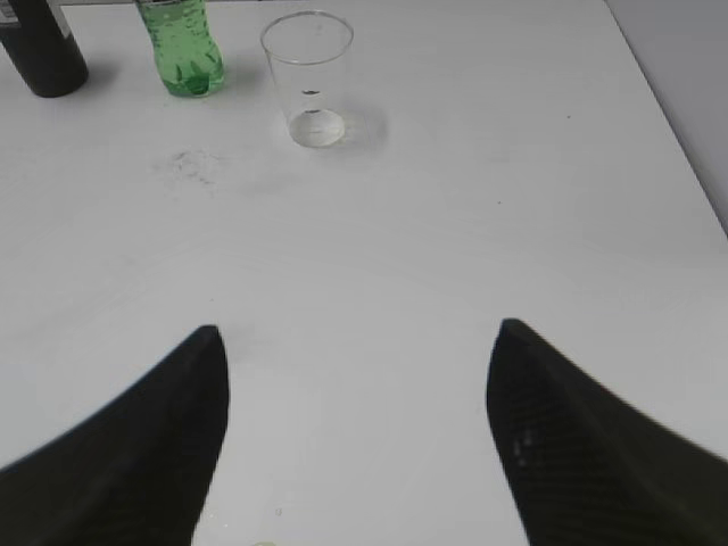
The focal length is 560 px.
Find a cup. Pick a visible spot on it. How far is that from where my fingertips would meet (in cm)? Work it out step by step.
Where the fingertips would meet: pixel (361, 369), depth ≈ 12.1 cm
Cup: pixel (307, 44), depth ≈ 48.0 cm
Forward = object depth − fingertip depth = 48.0 − 12.1 = 35.9 cm
Right of the fingertips ≈ -4.9 cm
Down from the fingertips ≈ -20.3 cm
Distance = √(forward² + right² + down²) = √(35.9² + (-4.9)² + (-20.3)²) = 41.5 cm
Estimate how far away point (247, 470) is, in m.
0.322
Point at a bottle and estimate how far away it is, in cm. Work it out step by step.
Pixel: (36, 36)
Edges: (10, 57), (69, 30)
Size in the image = √((69 − 10)² + (57 − 30)²) = 65 px
Real size ≈ 5.8 cm
Depth = focal length × real size ÷ size in the image = 560 × 5.8 ÷ 65 = 50.0 cm
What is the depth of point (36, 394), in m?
0.355
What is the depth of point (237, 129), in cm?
50.7
